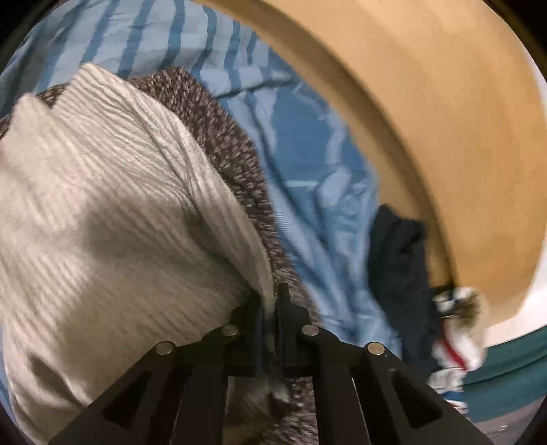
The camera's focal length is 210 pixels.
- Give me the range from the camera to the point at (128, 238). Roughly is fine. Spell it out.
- Four inches
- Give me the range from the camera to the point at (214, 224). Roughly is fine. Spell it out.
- Four inches
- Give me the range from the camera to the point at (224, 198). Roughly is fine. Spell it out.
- Four inches
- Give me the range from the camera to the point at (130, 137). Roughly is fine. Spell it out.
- Four inches
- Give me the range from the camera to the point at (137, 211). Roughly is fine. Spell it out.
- Four inches
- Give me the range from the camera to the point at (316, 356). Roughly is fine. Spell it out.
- Three inches
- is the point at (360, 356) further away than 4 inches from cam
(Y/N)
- N
